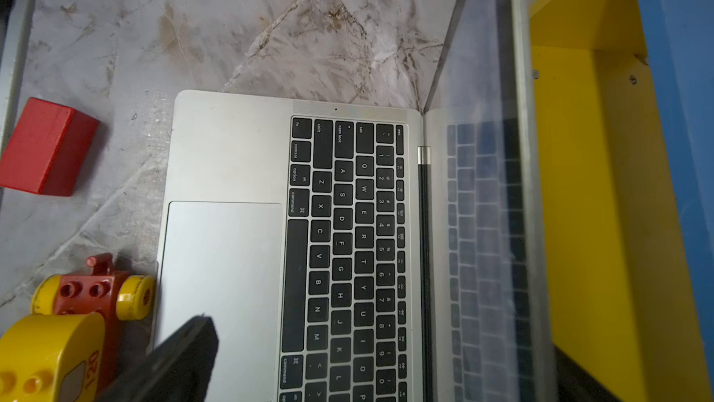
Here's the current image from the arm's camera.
* **tool tip to the laptop at pixel (351, 238):** 6 inches
* **end effector move to the red block at pixel (49, 143) (L/R, U/D, F/B):** 8 inches left / 0 inches up / 5 inches forward
